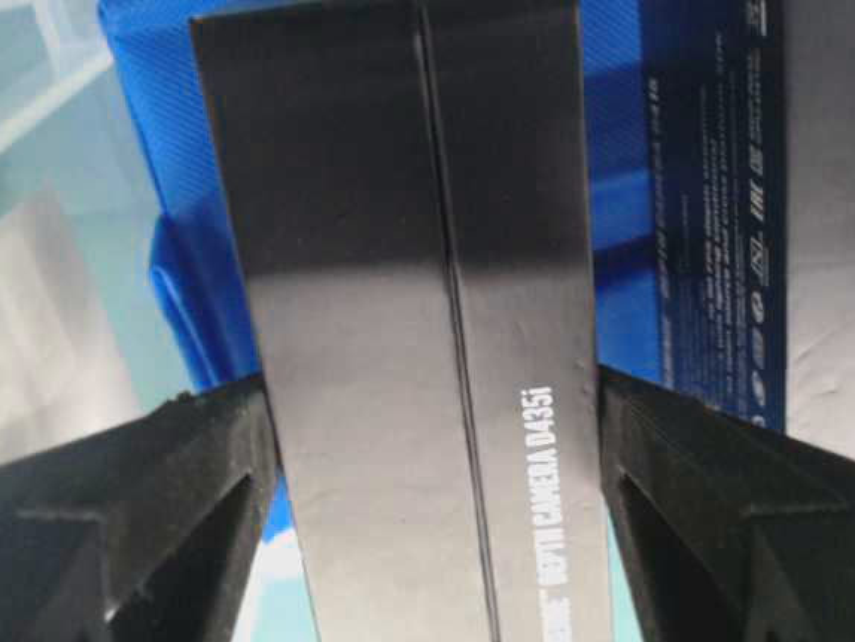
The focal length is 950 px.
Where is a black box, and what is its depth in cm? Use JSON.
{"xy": [399, 140], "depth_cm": 13.0}
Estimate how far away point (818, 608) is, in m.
0.086
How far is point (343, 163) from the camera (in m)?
0.131
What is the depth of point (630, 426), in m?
0.138
